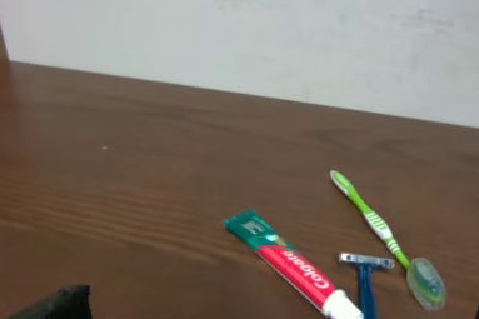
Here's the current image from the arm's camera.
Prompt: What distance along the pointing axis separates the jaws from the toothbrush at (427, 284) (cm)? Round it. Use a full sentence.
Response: The gripper's remaining advance to be level with the toothbrush at (427, 284) is 17 cm.

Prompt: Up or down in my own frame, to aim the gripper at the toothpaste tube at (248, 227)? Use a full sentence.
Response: In the gripper's own frame, pointing straight at the toothpaste tube at (248, 227) requires the gripper to move down.

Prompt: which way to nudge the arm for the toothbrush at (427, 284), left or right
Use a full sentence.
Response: The toothbrush at (427, 284) lies to the gripper's right.

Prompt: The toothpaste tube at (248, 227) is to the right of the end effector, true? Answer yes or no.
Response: no

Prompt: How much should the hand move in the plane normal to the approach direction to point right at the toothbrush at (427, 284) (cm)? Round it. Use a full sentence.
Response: In the gripper's own frame, pointing the fingers straight at the toothbrush at (427, 284) calls for a shift of 11 cm to the right and 15 cm down.

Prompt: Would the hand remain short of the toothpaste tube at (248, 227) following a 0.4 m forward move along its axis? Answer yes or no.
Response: no

